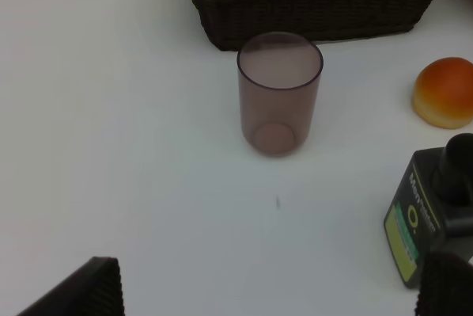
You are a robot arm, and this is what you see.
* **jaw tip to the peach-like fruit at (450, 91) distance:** 35.9 centimetres
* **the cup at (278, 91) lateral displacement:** Right by 1.4 centimetres
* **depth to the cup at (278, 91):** 35.3 centimetres
